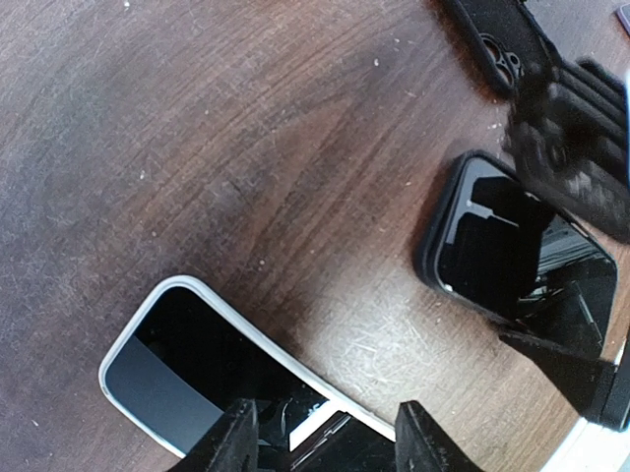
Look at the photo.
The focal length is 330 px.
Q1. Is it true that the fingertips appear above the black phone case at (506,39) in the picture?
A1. No.

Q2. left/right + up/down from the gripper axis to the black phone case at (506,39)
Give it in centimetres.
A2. Shift 11.5 centimetres to the right and 14.1 centimetres up.

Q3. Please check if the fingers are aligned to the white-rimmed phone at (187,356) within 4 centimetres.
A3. No.

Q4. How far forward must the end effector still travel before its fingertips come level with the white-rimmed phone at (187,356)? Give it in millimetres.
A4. Still 34 millimetres.

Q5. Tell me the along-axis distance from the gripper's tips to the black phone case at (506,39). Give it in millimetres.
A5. It's 142 millimetres.

